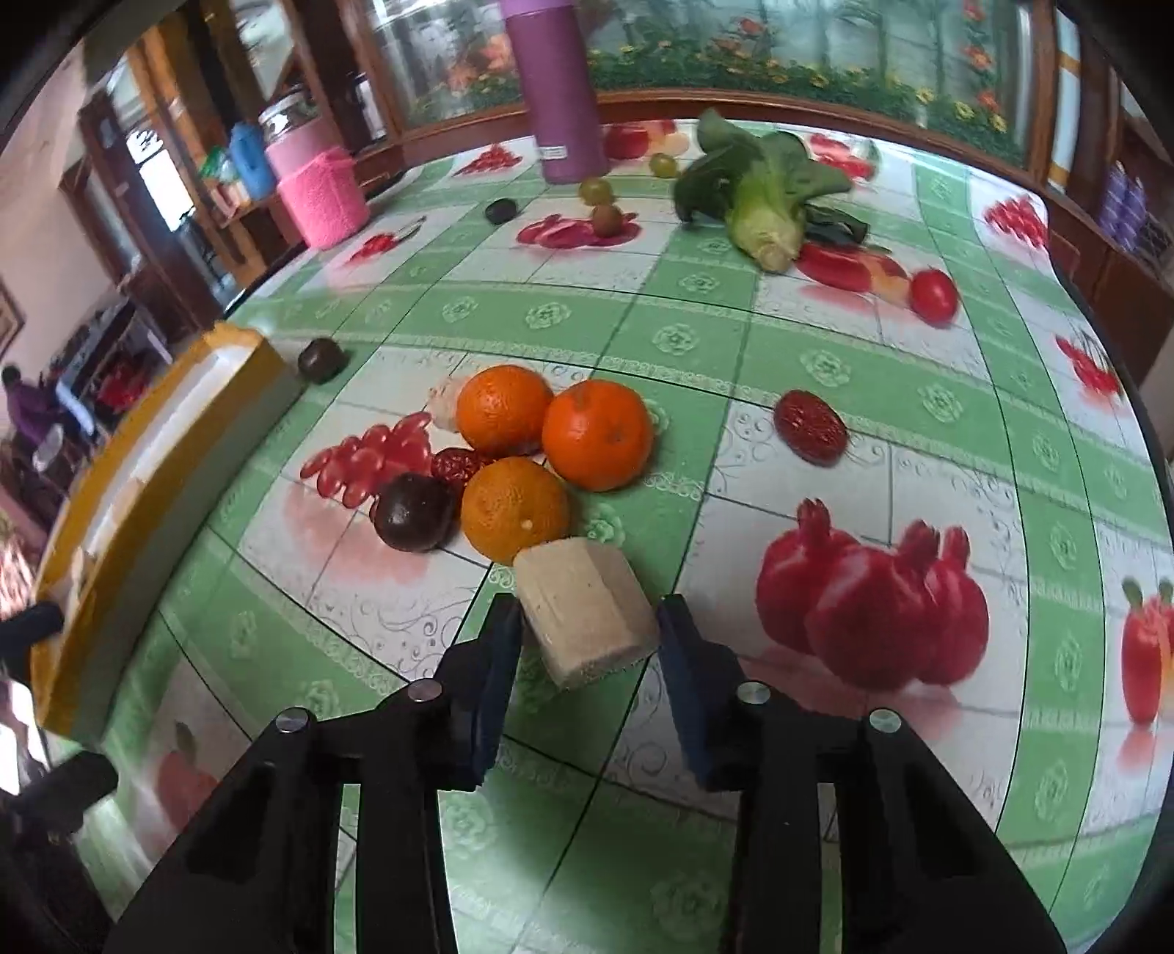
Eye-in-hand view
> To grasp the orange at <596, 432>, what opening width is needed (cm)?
Somewhere near 3.3 centimeters.
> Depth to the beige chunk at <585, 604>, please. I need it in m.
Looks like 0.106 meters.
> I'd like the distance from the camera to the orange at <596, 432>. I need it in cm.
13.1 centimeters, roughly.
